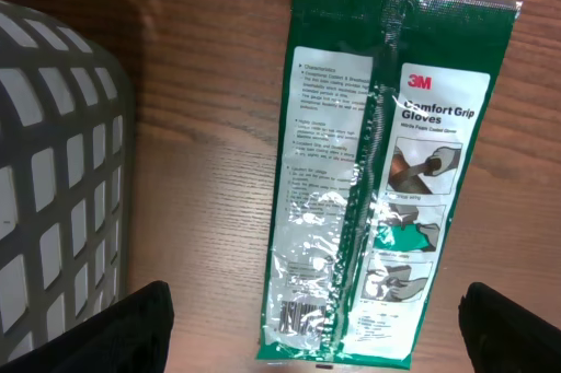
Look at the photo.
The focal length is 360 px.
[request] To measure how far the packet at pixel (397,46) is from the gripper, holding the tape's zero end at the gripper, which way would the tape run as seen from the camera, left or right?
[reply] right
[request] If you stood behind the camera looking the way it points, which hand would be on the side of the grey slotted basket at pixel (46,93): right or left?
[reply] left
